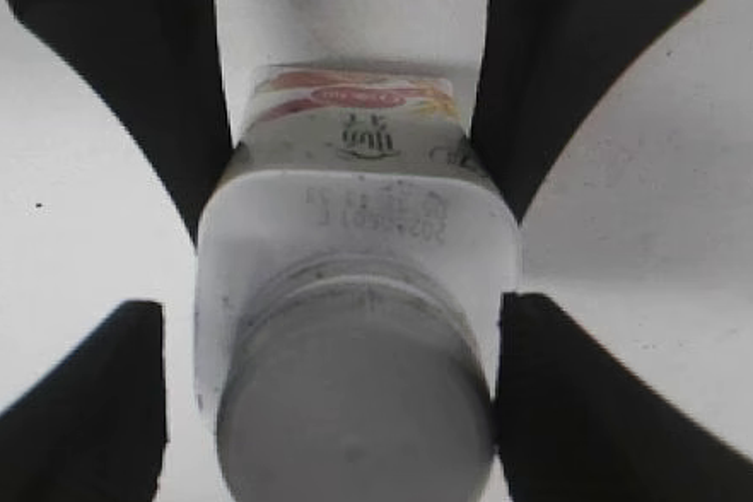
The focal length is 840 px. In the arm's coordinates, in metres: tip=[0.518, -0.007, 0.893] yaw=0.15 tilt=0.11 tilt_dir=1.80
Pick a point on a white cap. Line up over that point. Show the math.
White cap: pixel (356, 439)
Spot straight below the gripper: (334, 361)
Error right in the image ≈ 0.003 m
Error up in the image ≈ -0.008 m
Image right, in the arm's axes = (cos(yaw), sin(yaw)) = (cos(0.15), sin(0.15)) = (0.989, 0.149)
Image up, in the arm's axes = (-sin(yaw), cos(yaw)) = (-0.149, 0.989)
Move = error right × image right + error up × image up = 0.003 × (0.989, 0.149) + (-0.008) × (-0.149, 0.989) = (0.004, -0.007) m
Goal = tip + move = (0.518, -0.007) + (0.004, -0.007) = (0.522, -0.014) m
Length of the move = √(0.004² + (-0.007)²) = 0.008 m
Lined up before the move (within 0.02 m)? 0.008 < 0.02, so yes
